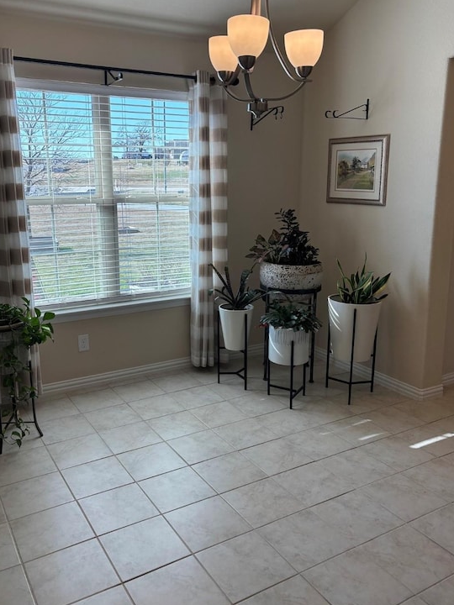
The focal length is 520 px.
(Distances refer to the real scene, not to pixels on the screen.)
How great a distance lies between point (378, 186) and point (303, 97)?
3.54 feet

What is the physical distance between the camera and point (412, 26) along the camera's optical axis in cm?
310

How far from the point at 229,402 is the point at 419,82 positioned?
7.50ft

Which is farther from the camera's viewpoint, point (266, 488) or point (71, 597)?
point (266, 488)

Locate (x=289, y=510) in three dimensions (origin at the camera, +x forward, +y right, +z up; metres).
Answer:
(2.28, 0.27, -0.90)

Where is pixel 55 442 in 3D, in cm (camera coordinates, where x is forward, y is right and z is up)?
(284, -94, -77)

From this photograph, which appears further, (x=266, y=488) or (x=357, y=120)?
(x=357, y=120)

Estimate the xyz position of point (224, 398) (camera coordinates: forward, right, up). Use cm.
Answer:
(341, -2, -63)

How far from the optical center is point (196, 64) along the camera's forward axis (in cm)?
353

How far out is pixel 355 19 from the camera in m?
3.48

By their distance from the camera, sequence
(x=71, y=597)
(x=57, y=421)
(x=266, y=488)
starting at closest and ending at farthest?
(x=71, y=597) → (x=266, y=488) → (x=57, y=421)

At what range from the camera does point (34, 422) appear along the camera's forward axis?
2.91 meters

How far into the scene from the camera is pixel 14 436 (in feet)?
9.43

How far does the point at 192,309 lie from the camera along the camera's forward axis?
378 centimetres

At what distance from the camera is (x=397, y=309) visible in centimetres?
348

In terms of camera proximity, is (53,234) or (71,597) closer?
(71,597)

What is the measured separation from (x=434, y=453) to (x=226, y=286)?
1627 millimetres

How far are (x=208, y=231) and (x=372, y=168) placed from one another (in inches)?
46.6

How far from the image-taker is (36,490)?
240 cm

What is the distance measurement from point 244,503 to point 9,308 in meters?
1.58

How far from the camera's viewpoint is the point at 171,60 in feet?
11.3

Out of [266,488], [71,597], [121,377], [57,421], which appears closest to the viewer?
[71,597]

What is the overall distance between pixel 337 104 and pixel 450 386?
2141 millimetres
